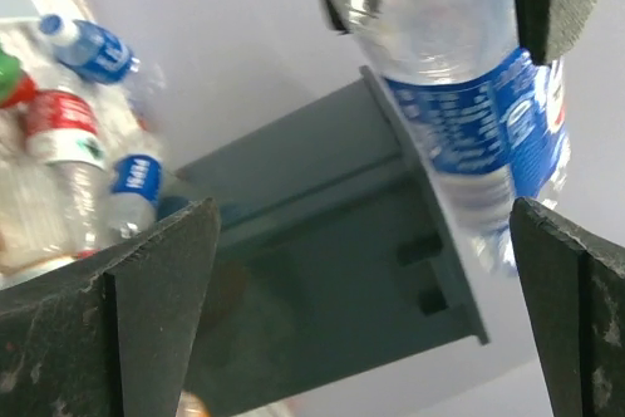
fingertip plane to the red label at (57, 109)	244 mm
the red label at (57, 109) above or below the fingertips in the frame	Above
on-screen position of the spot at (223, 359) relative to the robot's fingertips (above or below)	Below
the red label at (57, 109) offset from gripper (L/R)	Left by 303 mm
